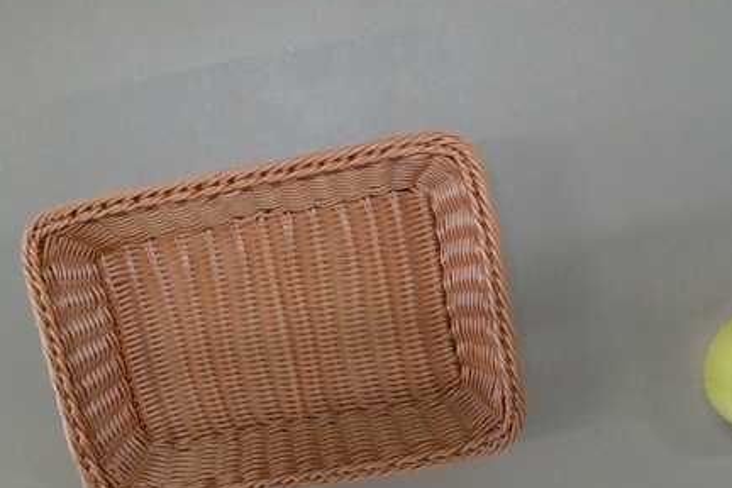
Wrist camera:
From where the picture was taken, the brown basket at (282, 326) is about 540 millimeters away.
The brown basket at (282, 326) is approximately 339 millimeters in width.
